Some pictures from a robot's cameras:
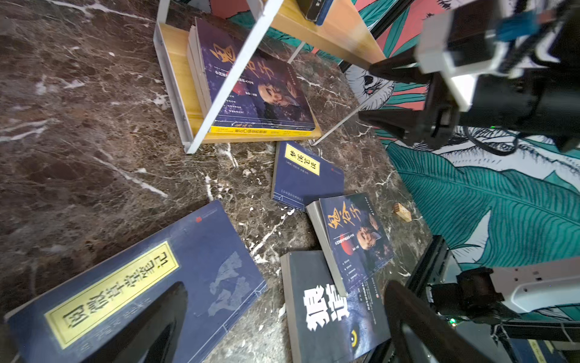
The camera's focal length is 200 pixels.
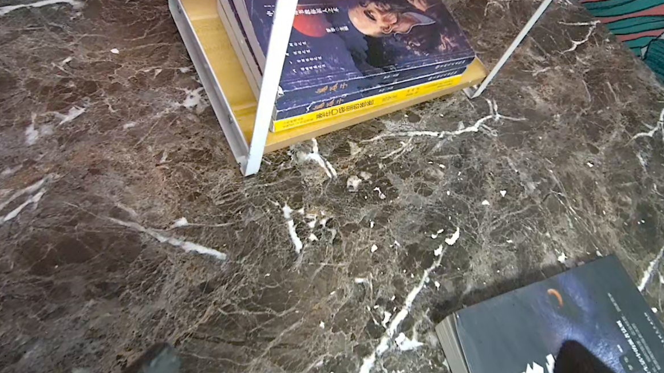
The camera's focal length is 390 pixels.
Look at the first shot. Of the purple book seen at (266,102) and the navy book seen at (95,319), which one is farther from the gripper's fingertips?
The purple book.
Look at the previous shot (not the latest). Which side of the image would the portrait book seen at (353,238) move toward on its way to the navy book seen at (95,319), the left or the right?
Left.
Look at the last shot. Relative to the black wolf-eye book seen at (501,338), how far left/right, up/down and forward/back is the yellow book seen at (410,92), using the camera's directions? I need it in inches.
Left: 2.3 inches; up: 7.2 inches; forward: 3.3 inches.
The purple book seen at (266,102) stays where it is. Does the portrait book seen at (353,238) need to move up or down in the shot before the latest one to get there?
Up.
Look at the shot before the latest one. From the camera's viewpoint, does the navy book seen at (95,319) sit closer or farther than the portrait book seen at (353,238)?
Closer.
